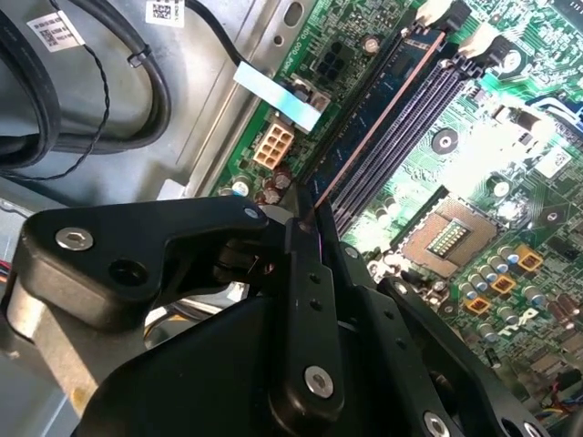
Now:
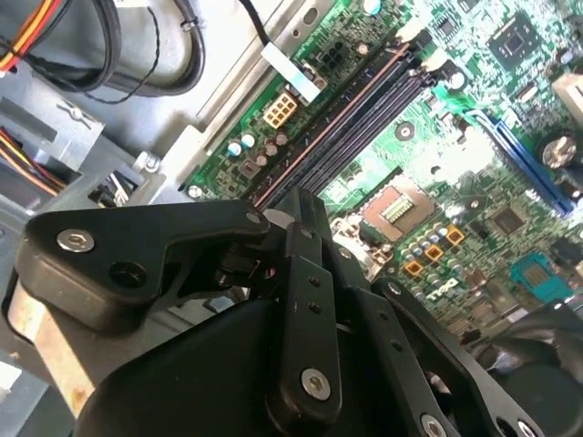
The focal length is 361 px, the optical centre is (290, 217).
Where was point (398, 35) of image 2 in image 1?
[419, 15]
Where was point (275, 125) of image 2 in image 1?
[270, 165]
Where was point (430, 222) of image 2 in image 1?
[493, 247]
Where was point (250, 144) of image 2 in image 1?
[244, 193]
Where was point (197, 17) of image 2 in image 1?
[148, 46]
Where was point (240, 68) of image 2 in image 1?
[216, 98]
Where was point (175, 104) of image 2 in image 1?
[148, 154]
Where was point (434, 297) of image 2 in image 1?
[509, 332]
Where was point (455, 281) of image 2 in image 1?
[534, 312]
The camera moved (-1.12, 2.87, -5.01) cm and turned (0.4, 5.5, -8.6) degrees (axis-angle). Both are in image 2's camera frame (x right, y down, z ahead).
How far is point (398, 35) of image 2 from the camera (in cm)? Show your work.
Same point in image 1: (419, 15)
Lens distortion: small
With the camera's turn undone = (419, 15) rotated by (-0.4, -5.5, 8.6) degrees = (408, 43)
Parallax in x = 408 - 398 = 10 px
Pixels from centre = 408 - 290 = 118 px
Depth = (focal length * move right - pixels from centre * move ahead) / parallax = (361 * (-1.12) - 118 * (-5.01)) / 10 = (-404.32 - (-591.18)) / 10 = 186.86 / 10 = 18.7 cm
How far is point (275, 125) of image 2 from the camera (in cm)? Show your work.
Same point in image 1: (270, 165)
Lens distortion: small
With the camera's turn undone = (270, 165) rotated by (-0.4, -5.5, 8.6) degrees = (243, 162)
Parallax in y = 162 - 125 = 37 px
Pixels from centre = 162 - 217 = -55 px
Depth = (focal length * move down - pixels from centre * move ahead) / parallax = (361 * 2.87 - (-55) * (-5.01)) / 37 = (1036.07 - 275.55) / 37 = 760.52 / 37 = 20.6 cm
